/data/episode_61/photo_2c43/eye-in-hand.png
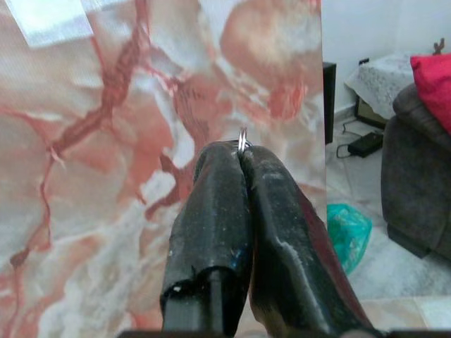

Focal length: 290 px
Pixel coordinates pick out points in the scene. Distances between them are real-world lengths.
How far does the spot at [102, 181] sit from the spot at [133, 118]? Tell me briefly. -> Somewhere around 0.049 m.
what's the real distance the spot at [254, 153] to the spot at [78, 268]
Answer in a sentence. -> The distance is about 0.191 m.
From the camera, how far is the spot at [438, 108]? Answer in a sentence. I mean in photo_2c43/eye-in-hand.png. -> It's about 0.672 m away.
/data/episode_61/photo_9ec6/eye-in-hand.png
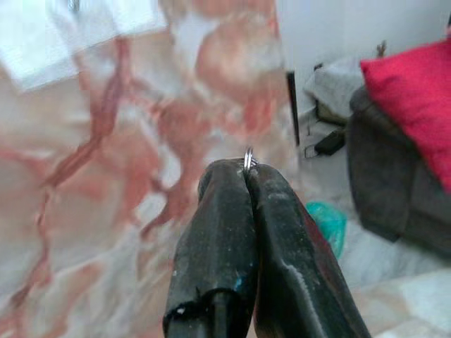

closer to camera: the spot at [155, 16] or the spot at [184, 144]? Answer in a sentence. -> It looks like the spot at [155, 16] is nearer.
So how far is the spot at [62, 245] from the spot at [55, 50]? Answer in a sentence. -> It's about 0.122 m.
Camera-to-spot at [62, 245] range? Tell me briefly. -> Depth: 0.187 m.
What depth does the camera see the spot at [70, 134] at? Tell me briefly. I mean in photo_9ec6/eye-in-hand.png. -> Roughly 0.172 m from the viewpoint.
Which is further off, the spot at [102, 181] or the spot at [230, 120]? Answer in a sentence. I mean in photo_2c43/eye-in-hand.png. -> It would be the spot at [230, 120].
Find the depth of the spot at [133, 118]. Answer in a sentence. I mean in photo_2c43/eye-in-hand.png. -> I'd say 0.190 m.
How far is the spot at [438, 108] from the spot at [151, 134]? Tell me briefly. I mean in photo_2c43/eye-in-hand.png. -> Around 0.747 m, point to point.
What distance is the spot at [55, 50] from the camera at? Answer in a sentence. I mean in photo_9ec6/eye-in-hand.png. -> I'd say 0.156 m.
